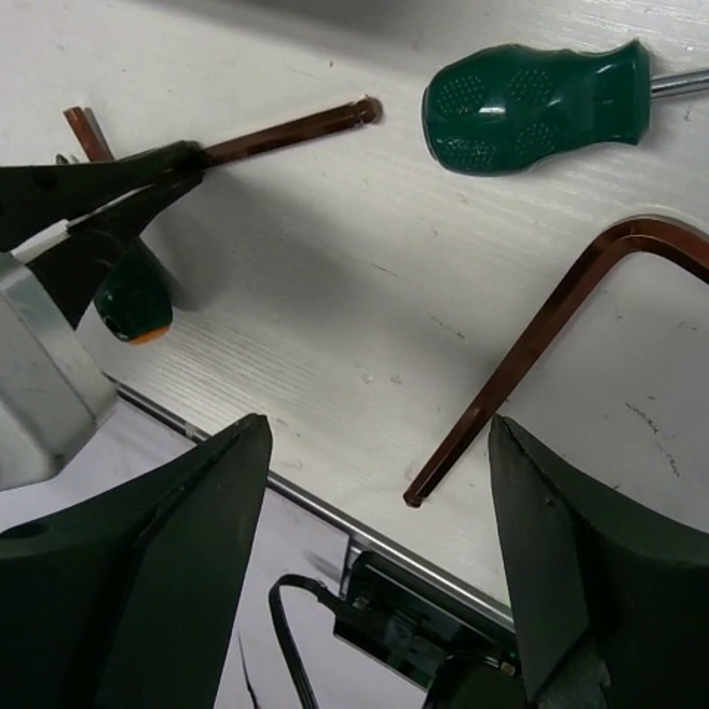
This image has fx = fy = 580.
From the camera's view, which way should the thin copper-brown hex key near (663, 237) be slid if it is meant to get closer to the green stubby screwdriver near (510, 107) sideways: right or left?
Answer: left
Spin the picture a full turn in its own plane. Which side of the thin copper-brown hex key near (663, 237) is the green stubby screwdriver near (510, 107) on then, right or left?
Answer: left
